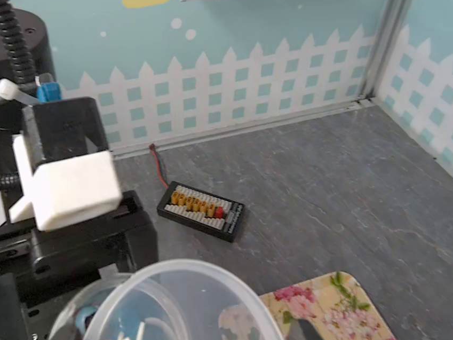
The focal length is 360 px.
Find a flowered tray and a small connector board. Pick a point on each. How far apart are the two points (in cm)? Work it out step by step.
Flowered tray: at (331, 300), depth ≈ 51.8 cm
Small connector board: at (192, 207), depth ≈ 63.3 cm
Gap across the image ≈ 22.5 cm
Depth gap = 63.3 - 51.8 = 11.5 cm
Total distance = sqrt(gap across the image^2 + depth gap^2) = sqrt(22.5^2 + 11.5^2) = 25.3 cm
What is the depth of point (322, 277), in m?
0.534
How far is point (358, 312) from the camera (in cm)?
50.6
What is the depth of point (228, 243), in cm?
59.7
